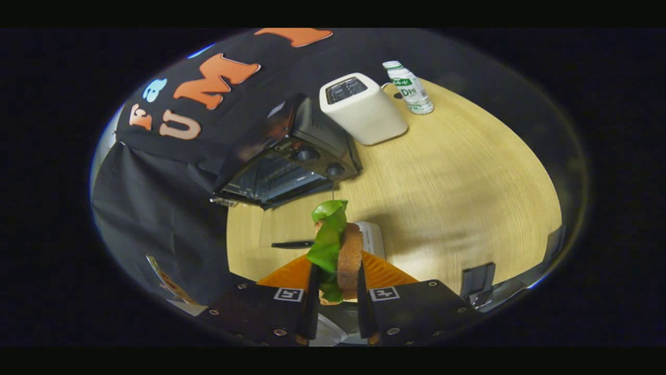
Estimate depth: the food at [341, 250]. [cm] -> The food at [341, 250] sits about 12 cm away.
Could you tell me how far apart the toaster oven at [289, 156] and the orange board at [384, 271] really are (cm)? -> It's about 24 cm.
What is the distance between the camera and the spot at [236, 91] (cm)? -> About 55 cm.
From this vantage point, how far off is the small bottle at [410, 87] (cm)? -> It's 27 cm away.
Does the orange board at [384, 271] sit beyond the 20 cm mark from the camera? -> nope
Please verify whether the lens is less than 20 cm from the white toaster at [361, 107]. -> nope
